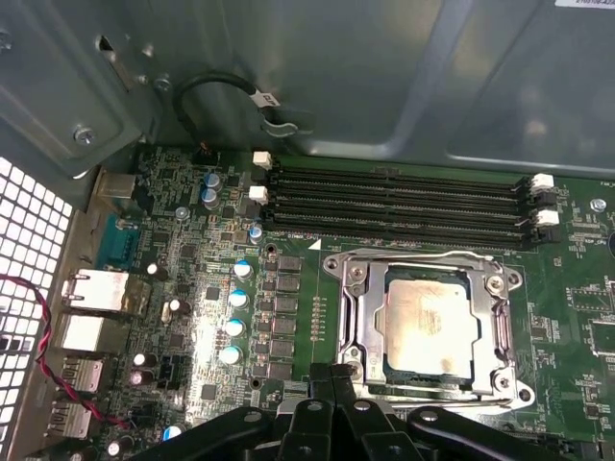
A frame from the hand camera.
cpu cover (x, y): <370, 317>
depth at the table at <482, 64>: not in view
distance the point at <115, 236> to the point at <584, 368>: 240 mm
distance camera to the point at <114, 330>: 170 mm
